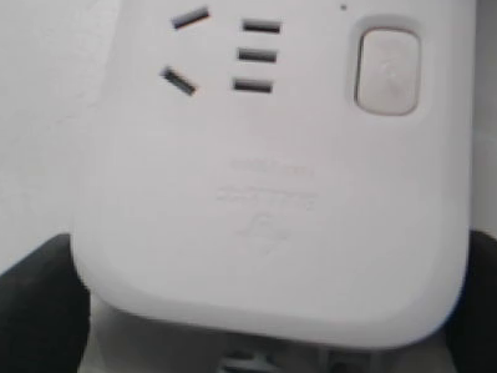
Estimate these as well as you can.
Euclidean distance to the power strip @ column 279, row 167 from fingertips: 32 millimeters
